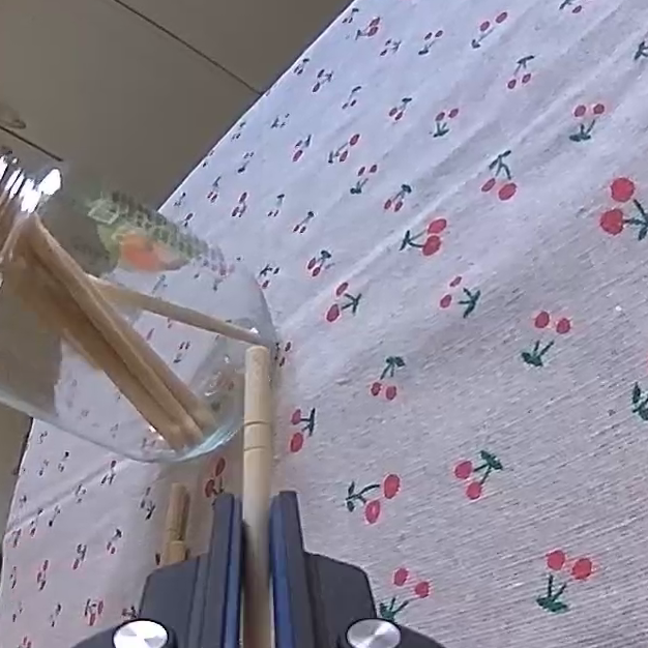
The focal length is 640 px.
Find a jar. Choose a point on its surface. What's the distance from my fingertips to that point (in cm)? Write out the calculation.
Where the fingertips would meet: pixel (263, 534), depth ≈ 12.9 cm
Jar: pixel (71, 303), depth ≈ 19.7 cm
Forward = object depth − fingertip depth = 19.7 − 12.9 = 6.8 cm
Right of the fingertips ≈ -6.1 cm
Down from the fingertips ≈ -5.4 cm
Straight-line distance = √(forward² + right² + down²) = √(6.8² + (-6.1)² + (-5.4)²) = 10.6 cm
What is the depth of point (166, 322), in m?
0.216
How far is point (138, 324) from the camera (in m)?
0.217
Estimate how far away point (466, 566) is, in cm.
12.4
